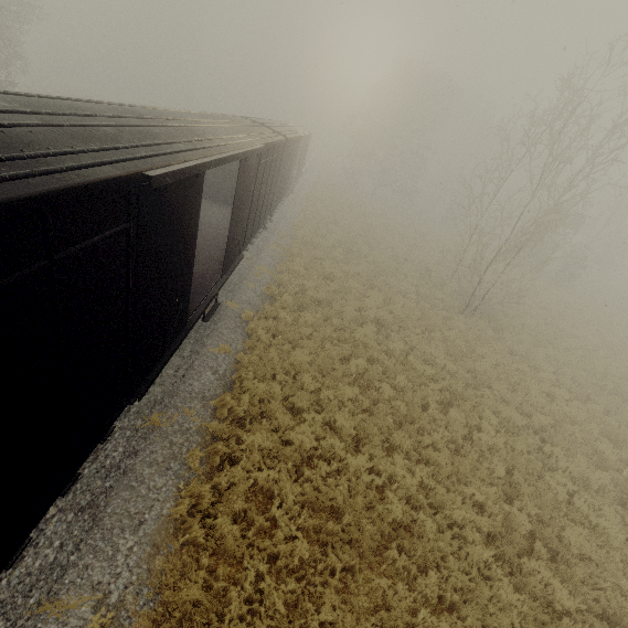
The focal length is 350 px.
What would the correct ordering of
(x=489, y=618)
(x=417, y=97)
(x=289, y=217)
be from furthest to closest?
1. (x=417, y=97)
2. (x=289, y=217)
3. (x=489, y=618)

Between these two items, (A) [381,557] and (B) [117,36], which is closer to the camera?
(A) [381,557]

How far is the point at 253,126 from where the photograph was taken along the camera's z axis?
13.4m

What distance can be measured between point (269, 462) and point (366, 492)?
2.16 metres

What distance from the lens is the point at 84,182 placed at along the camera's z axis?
125 inches

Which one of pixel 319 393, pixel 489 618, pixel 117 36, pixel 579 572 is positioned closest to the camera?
pixel 489 618

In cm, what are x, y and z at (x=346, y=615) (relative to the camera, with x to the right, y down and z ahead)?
(52, 490, 553)

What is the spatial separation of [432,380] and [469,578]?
22.3 feet

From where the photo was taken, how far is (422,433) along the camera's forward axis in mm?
9859

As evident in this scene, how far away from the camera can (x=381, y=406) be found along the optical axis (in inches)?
388

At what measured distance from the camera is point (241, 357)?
32.0ft

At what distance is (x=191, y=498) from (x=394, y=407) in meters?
6.23

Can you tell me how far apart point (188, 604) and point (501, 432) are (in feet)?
32.0

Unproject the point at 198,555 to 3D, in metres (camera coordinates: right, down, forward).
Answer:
(-1.88, 3.92, 5.52)

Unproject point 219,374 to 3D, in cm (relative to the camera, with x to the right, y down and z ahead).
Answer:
(-241, 156, 886)

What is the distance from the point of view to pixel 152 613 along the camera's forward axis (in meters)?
4.71

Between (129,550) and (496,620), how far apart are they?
6115mm

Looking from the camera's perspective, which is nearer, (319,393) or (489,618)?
(489,618)

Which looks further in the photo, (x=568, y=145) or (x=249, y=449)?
(x=568, y=145)

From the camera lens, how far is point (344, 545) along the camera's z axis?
6.04 meters

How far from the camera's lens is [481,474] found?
27.9 ft

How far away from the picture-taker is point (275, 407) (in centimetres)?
839
